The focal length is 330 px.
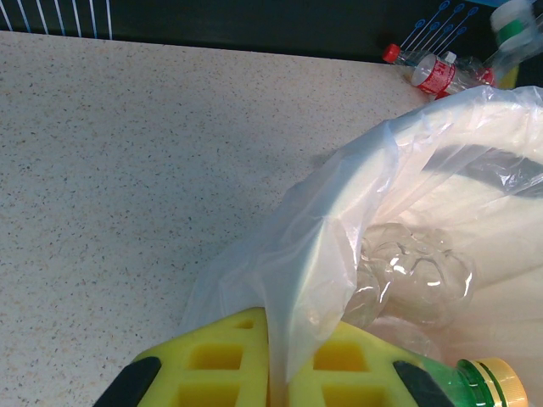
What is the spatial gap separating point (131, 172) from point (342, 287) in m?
0.358

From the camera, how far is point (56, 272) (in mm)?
318

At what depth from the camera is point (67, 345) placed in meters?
0.299

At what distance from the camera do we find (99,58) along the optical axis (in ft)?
1.393

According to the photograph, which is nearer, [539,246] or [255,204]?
[539,246]

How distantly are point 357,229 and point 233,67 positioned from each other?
0.470 meters

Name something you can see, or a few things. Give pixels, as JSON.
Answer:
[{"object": "green bottle", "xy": [484, 382]}, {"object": "clear bag liner", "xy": [339, 213]}]

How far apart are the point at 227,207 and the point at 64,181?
180 mm

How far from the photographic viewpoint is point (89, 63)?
1.369 ft

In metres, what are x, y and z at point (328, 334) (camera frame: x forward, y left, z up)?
(0.071, -0.012, -0.029)

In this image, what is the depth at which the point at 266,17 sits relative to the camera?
0.482 metres

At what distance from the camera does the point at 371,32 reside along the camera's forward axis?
56.5 centimetres

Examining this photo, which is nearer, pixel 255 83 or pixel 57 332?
pixel 57 332

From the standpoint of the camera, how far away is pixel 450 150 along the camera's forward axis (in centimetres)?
13.2

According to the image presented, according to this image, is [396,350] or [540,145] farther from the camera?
[540,145]

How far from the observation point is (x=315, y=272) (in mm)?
75

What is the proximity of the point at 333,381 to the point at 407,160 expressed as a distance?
0.083 meters

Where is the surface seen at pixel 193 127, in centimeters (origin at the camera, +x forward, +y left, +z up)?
(43.5, 10.2, 9.9)
